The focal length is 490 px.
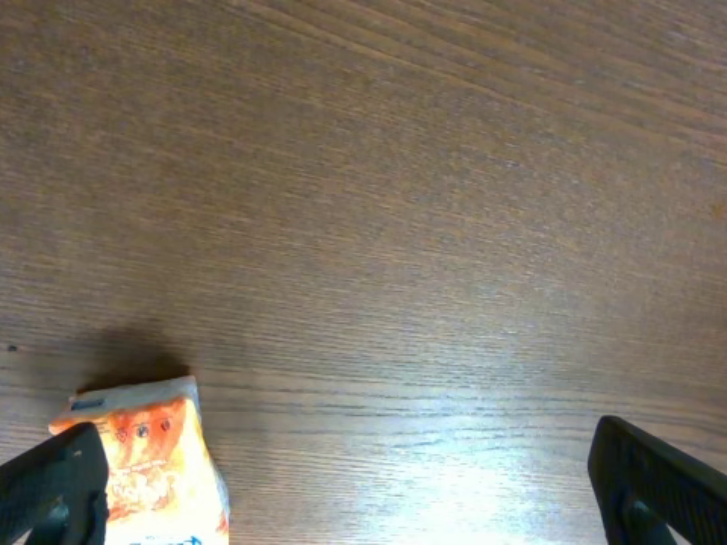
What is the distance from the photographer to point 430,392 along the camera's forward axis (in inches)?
9.44

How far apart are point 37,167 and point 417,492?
0.23 metres

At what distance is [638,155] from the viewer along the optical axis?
0.24 meters

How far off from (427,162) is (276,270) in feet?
0.26

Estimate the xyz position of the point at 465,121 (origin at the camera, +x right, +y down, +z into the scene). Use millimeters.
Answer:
(44, -65, 212)

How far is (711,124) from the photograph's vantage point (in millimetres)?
241

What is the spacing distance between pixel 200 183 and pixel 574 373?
0.674ft

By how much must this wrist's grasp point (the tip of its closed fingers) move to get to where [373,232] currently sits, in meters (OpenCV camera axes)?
(0.007, -0.051, 0.118)

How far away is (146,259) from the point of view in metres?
0.19

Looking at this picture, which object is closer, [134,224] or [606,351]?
[134,224]

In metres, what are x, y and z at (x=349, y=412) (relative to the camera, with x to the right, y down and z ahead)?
(-0.007, 0.066, 0.232)

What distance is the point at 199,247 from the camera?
0.20 metres

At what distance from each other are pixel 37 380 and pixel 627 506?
20.9 centimetres

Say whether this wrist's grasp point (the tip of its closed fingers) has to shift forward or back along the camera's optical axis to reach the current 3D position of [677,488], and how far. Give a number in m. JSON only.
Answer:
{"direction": "back", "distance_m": 0.022}

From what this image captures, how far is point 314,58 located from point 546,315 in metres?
0.16

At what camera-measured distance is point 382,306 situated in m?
0.22

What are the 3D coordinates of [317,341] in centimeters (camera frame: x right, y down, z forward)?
(-2.1, 3.1, 21.9)

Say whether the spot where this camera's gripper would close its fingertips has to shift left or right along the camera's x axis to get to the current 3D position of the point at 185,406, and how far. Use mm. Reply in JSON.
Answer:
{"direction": "left", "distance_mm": 64}

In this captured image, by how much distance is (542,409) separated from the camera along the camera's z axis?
0.26m

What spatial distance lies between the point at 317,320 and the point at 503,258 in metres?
0.09

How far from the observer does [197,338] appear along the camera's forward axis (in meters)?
0.21

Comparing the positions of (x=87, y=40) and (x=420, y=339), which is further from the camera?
(x=420, y=339)

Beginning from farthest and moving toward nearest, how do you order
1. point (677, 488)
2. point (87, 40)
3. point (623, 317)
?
point (623, 317)
point (87, 40)
point (677, 488)

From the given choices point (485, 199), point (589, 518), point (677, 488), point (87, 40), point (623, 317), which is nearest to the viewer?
point (677, 488)

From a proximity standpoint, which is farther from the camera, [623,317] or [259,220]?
[623,317]

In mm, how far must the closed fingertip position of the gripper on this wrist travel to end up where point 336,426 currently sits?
142

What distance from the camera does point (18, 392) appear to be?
19.4 cm
